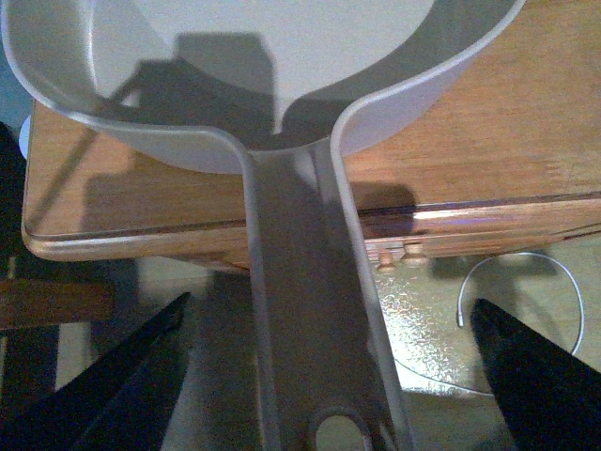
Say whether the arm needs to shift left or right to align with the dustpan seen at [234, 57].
left
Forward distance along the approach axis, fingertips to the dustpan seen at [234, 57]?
5.3 inches
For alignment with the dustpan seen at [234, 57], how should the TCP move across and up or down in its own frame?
left 1.7 inches, then up 2.0 inches
